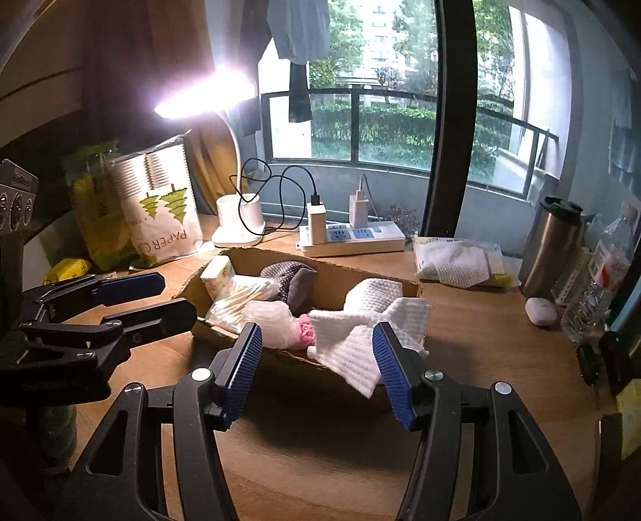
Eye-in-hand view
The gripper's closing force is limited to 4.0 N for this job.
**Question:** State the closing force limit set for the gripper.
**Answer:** The closing force limit is 4.0 N.

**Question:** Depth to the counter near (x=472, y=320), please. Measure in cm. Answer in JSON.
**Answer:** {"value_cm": 28.6}

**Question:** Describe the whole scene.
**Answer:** Black gripper jaws with blue pads reach over a wooden table toward an open cardboard box holding white cloths and other soft items. A lit white lamp, a power strip, food packages, a steel tumbler and a plastic bottle stand around it. Behind the table, a window looks out on a railing, greenery and buildings.

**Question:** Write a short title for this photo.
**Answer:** Robot grippers at a cluttered desk

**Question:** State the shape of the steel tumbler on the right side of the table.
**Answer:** It is a tall, roughly cylindrical shape.

